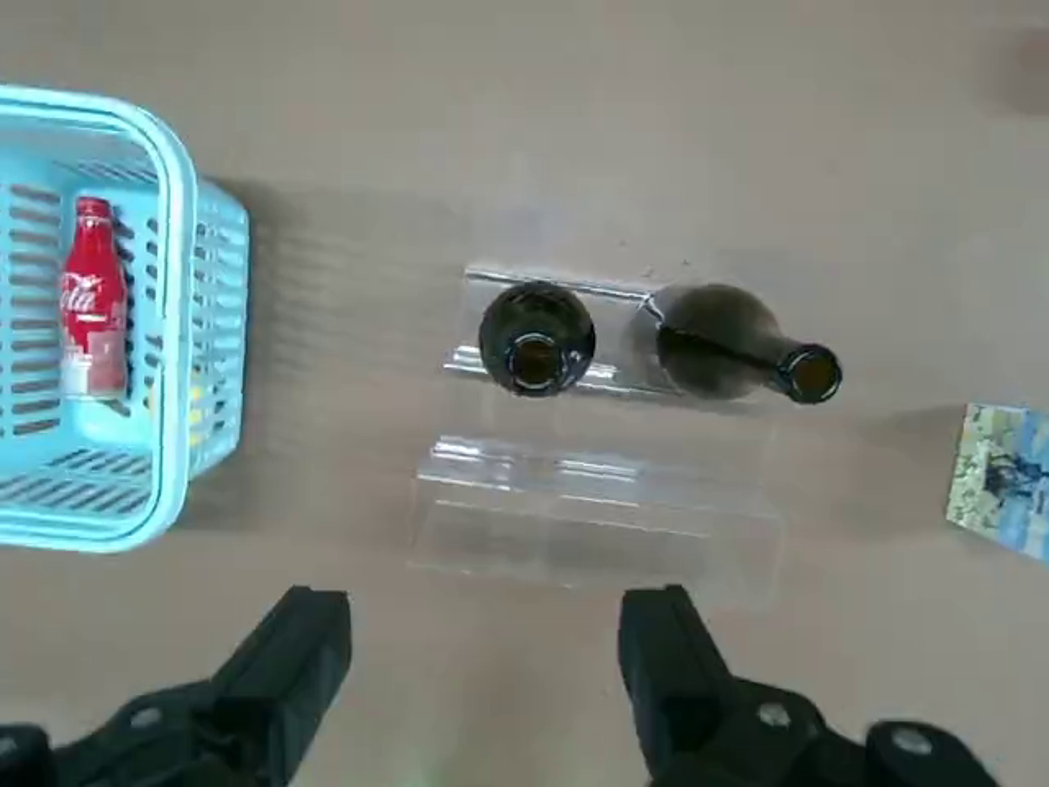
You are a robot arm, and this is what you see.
Physically, the small red bottle near (x=92, y=304) is about 18.5 cm in length.
The photo places the light-blue plastic basket near (x=95, y=474) at a depth of 56.4 cm.
Measured in 3D, the distance from the small red bottle near (x=92, y=304) to the light-blue plastic basket near (x=95, y=474) is 15.5 cm.
